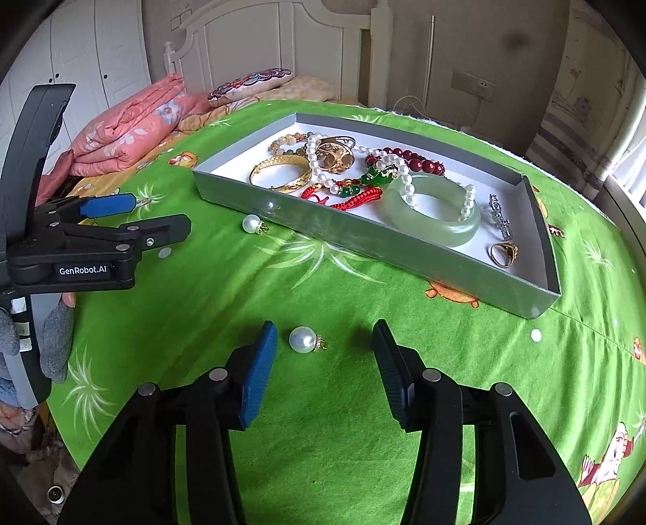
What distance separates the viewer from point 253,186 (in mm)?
159

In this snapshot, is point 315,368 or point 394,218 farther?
point 394,218

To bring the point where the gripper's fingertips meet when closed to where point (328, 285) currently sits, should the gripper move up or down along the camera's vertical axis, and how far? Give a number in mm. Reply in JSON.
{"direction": "up", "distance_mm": 26}

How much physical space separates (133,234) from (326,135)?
23.9 centimetres

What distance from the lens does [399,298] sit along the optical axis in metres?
0.140

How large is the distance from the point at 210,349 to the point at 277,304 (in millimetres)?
47

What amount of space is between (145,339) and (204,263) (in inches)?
2.65

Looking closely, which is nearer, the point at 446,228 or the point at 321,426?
the point at 321,426

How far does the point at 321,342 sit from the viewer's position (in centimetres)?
12.4

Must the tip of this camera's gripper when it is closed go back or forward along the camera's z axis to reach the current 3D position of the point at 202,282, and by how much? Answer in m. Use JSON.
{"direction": "forward", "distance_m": 0.019}

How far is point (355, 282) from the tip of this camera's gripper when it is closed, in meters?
0.038

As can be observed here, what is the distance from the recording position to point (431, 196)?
0.654ft

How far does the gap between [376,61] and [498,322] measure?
41.34 inches

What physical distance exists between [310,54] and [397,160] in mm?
1091

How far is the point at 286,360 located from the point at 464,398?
85 millimetres

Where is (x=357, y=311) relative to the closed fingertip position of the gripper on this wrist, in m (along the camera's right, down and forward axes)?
(0.017, -0.012, 0.006)

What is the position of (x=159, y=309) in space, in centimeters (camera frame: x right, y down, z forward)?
(-10.8, 2.7, 13.5)

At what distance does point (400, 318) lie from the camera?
0.132 metres

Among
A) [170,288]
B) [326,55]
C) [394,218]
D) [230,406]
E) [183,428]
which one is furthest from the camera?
[326,55]

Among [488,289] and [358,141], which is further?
[358,141]

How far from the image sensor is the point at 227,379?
7.1 cm

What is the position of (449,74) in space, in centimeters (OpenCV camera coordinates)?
(48.8, -75.7, 65.9)

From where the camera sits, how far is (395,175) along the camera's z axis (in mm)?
190

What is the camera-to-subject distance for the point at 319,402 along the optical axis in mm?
105

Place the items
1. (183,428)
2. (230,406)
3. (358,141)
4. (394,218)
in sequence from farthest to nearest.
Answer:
(358,141), (394,218), (183,428), (230,406)

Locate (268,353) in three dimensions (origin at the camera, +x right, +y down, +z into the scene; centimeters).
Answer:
(-2.4, 3.7, 10.0)

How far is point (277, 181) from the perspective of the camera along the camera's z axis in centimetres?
21.3
